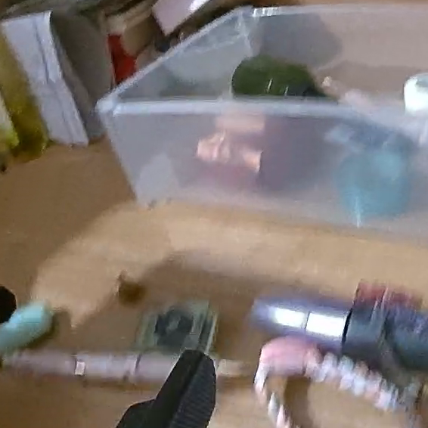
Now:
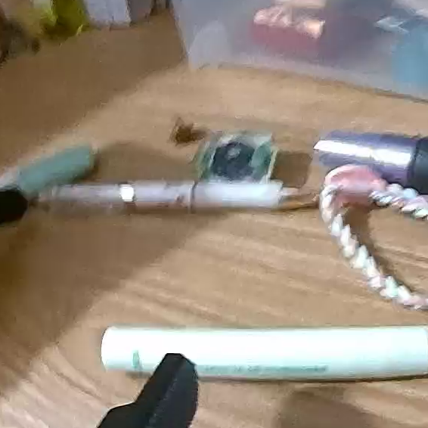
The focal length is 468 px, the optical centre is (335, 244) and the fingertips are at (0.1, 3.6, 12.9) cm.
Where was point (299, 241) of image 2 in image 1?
[238, 420]
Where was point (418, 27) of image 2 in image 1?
[367, 139]
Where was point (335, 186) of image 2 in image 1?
[268, 366]
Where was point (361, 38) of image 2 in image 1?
[305, 161]
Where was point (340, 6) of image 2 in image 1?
[281, 128]
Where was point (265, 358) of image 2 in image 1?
out of view
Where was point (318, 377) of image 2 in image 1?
out of view
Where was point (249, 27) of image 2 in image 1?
[193, 159]
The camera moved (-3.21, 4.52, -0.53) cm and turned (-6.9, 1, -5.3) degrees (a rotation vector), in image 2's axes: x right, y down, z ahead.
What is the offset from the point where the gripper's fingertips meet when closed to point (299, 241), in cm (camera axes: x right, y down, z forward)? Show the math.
Same point in image 1: (238, 420)
Lens distortion: too large to triangulate
Estimated depth ≈ 18.6 cm
Right of the camera = (x - centre x) · depth / focal length = (299 - 335) · 18.6 / 468 = -1.4 cm
Down from the camera = (y - centre y) · depth / focal length = (241 - 244) · 18.6 / 468 = -0.1 cm
From the fingertips = (right, down, depth) - fingertips = (-1.4, -0.1, 18.6) - (0.1, 3.6, 12.9) = (-1.5, -3.7, 5.7) cm
Between the fingers? no
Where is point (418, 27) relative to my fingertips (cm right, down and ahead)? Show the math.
Same point in image 1: (367, 139)
Lens distortion: too large to triangulate
Estimated depth ≈ 21.1 cm
Right of the camera ≈ 4.1 cm
Down from the camera ≈ -10.7 cm
From the fingertips = (right, down, depth) - fingertips = (4.1, -10.7, 21.1) - (0.1, 3.6, 12.9) = (4.0, -14.3, 8.2) cm
Between the fingers? no
